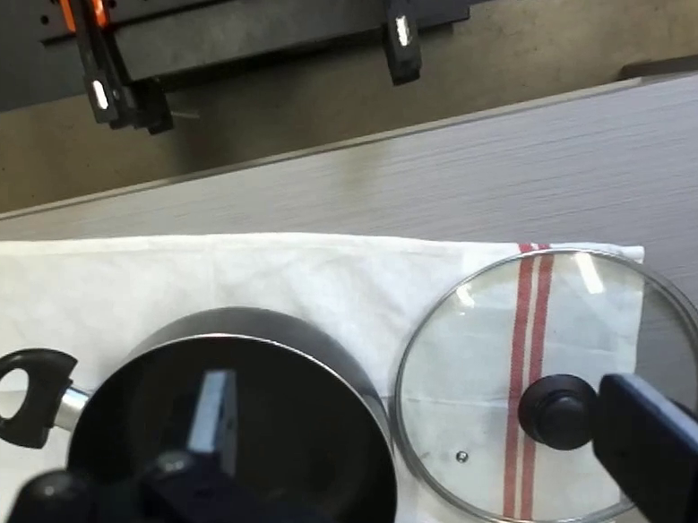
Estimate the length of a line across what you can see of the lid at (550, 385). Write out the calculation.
True size: about 25.0 cm
Edge pixels: (447, 500), (653, 272)
Size in the image = sqrt((653 - 447)^2 + (500 - 272)^2) = 307 px
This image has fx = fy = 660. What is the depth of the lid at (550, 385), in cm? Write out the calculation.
Depth = focal length * true size / size in the image = 660 * 25.0 / 307 = 53.7 cm
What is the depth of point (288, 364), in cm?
55.0
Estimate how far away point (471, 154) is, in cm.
49.4
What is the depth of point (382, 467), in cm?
50.2
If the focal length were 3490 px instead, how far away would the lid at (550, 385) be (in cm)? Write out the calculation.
Depth = focal length * true size / size in the image = 3490 * 25.0 / 307 = 284.2 cm
